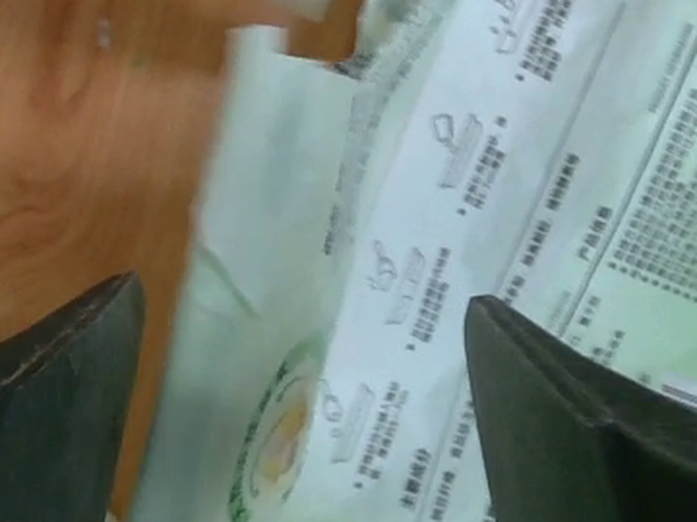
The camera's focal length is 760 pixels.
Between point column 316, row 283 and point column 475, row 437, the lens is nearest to point column 316, row 283.
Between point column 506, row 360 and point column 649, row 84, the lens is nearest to point column 506, row 360.
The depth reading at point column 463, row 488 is 23.5 cm.
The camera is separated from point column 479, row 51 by 23.2 cm.
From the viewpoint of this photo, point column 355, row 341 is 22.7 cm away.
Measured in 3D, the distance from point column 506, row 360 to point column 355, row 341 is 11.8 cm.
